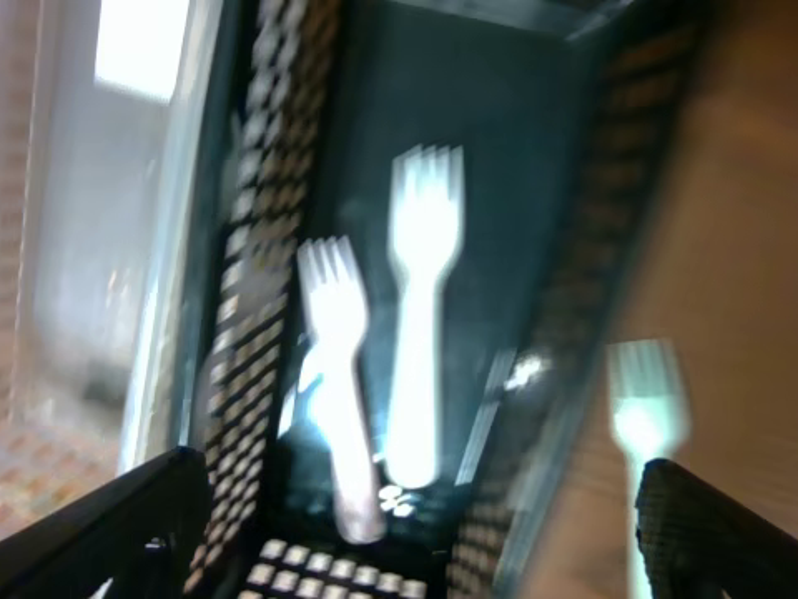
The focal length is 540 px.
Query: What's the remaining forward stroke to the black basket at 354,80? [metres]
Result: Something like 0.165 metres.
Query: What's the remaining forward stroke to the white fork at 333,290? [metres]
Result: Something like 0.151 metres.
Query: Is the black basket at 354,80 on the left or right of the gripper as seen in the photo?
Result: Looks like left.
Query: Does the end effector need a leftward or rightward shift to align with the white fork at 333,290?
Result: Left, as far as I can tell.
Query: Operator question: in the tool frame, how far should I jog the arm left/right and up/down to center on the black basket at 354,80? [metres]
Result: Go 0.027 metres to the left and 0.060 metres up.
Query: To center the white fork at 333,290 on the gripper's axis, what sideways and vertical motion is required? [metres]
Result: To line the gripper up with the white fork at 333,290 in its own frame, it should move 0.040 metres to the left and 0.028 metres down.
